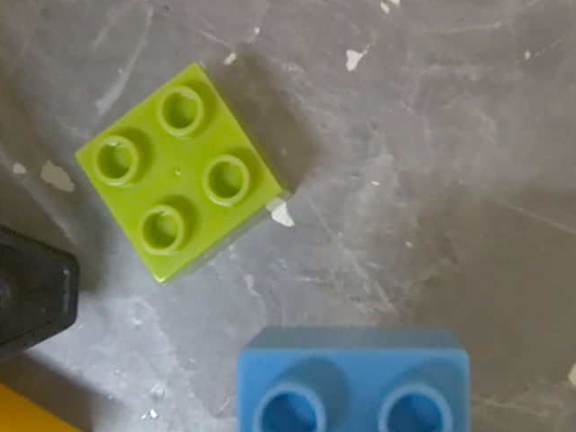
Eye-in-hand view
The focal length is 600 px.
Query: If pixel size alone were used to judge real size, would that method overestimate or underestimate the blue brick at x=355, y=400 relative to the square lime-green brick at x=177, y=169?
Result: overestimate
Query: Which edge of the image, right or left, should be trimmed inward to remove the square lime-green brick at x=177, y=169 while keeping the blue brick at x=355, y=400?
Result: left
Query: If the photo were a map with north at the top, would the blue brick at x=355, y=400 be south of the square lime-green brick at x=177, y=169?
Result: yes
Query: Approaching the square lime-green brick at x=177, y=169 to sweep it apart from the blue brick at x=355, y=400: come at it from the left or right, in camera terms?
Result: right
